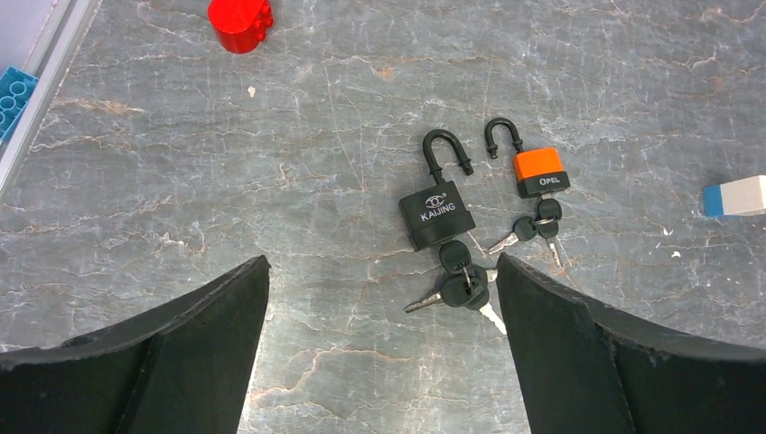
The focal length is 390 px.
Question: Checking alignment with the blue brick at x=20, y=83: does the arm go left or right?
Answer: Looks like left.

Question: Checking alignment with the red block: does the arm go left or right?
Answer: Looks like left.

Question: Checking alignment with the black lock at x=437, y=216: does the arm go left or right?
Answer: Looks like right.

